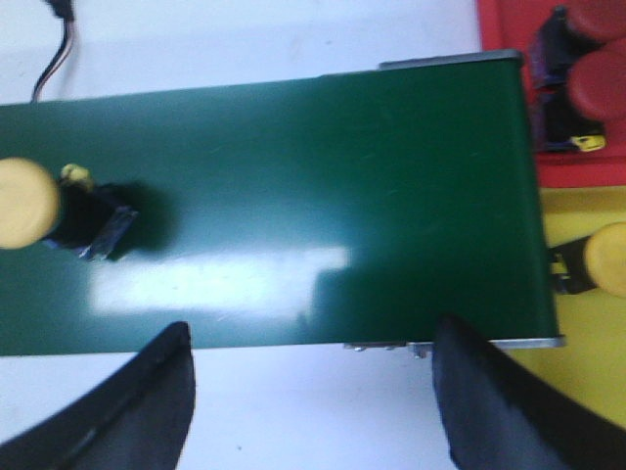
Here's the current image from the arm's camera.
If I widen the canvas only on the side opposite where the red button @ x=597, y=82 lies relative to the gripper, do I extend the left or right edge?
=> Left
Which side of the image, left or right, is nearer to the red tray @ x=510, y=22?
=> Right
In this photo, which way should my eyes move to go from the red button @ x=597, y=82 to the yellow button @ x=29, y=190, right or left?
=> Left
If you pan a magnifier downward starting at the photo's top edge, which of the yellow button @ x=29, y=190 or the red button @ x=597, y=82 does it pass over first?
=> The red button
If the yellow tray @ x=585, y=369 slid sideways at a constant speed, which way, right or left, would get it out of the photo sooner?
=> Right
